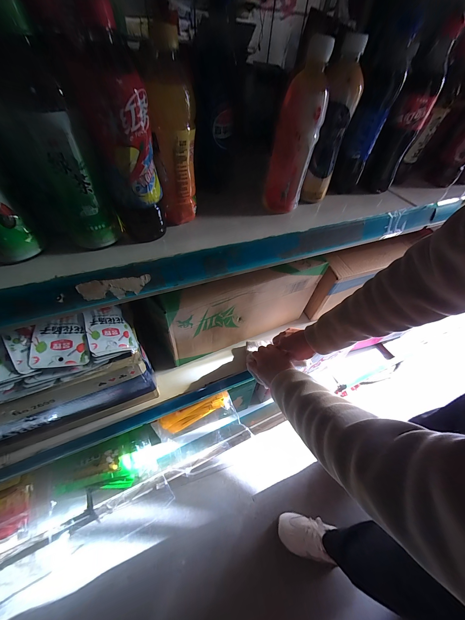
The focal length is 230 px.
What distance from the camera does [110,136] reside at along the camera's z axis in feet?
0.788

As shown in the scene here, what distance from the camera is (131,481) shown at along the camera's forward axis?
0.706 m

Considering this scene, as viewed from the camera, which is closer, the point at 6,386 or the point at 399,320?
the point at 6,386

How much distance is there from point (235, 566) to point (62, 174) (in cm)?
109.1

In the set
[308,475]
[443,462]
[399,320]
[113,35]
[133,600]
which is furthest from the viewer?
[308,475]

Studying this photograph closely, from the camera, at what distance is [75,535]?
766mm

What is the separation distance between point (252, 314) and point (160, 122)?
37.4 cm

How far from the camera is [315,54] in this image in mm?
296

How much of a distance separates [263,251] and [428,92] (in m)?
0.416

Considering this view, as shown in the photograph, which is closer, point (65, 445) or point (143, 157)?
point (143, 157)

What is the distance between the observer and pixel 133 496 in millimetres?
694

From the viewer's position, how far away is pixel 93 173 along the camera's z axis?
10.34 inches

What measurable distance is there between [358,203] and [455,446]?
0.511 m

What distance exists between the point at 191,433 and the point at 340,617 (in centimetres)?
67.3

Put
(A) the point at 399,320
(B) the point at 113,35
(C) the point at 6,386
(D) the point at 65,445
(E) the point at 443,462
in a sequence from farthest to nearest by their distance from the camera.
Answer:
(D) the point at 65,445
(A) the point at 399,320
(C) the point at 6,386
(B) the point at 113,35
(E) the point at 443,462

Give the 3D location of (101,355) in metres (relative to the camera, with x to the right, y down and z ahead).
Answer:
(-0.186, 0.064, 0.332)

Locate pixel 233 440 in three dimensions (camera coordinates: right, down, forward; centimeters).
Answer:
(0.3, 44.4, 79.7)

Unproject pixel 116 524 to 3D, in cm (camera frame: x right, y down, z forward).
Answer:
(-39.4, 72.7, 79.4)

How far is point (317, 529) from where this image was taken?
0.755 m

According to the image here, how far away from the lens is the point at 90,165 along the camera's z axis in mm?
256

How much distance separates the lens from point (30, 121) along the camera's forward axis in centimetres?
21.5

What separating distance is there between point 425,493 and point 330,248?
33.8 centimetres

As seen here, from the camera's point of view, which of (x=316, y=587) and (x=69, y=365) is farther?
(x=316, y=587)
